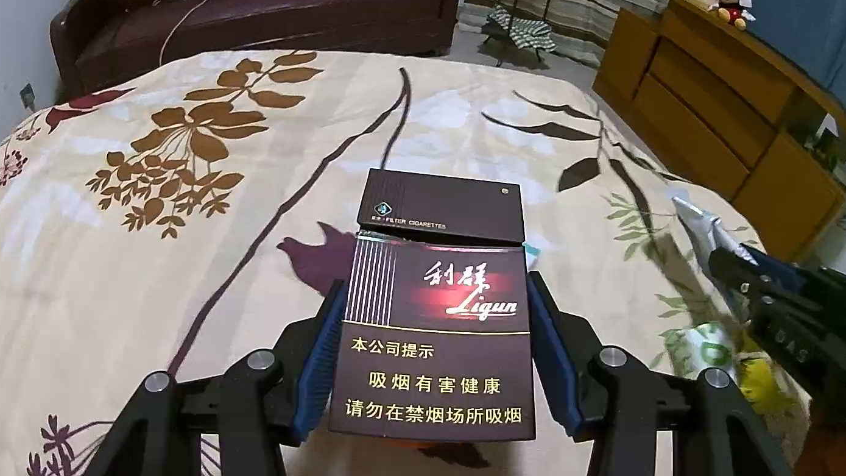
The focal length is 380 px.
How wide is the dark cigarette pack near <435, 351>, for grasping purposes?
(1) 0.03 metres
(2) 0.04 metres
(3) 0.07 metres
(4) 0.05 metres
4
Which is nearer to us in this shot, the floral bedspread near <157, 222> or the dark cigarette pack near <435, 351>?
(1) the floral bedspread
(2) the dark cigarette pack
2
